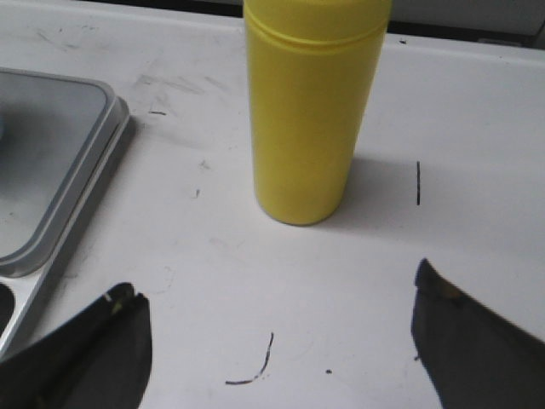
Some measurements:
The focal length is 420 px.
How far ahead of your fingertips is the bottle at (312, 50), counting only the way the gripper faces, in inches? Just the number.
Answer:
3
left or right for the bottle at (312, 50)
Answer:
right
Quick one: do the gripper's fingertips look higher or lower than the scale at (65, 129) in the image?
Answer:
Lower
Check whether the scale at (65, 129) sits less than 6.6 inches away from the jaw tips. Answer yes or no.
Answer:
No
